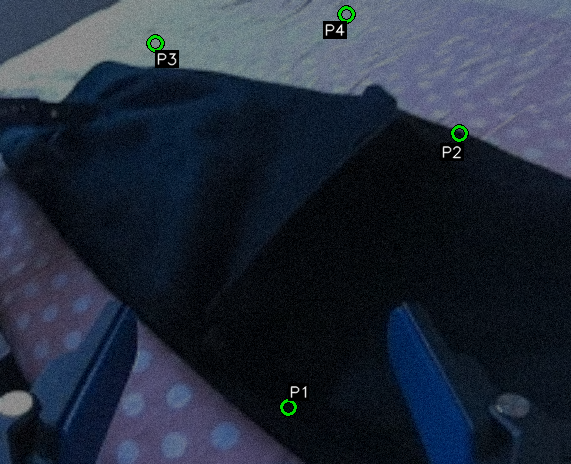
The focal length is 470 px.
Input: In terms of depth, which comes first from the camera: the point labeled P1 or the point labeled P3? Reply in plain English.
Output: The point labeled P1, by the look of it.
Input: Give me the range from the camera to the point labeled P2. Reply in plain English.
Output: That's 20.4 cm.
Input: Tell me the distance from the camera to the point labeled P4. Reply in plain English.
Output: It's about 39.3 cm away.
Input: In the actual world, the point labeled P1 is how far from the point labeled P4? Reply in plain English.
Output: ~36.0 cm
